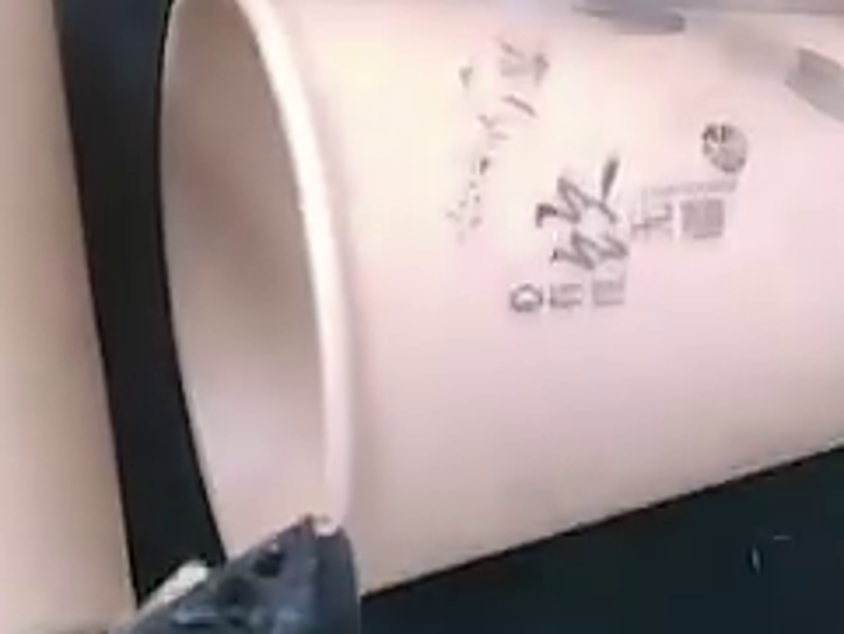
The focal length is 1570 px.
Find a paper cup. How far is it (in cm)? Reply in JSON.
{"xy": [520, 274], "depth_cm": 14.8}
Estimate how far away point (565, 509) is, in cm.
16.7
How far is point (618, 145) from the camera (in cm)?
15.6
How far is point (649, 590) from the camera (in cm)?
21.4
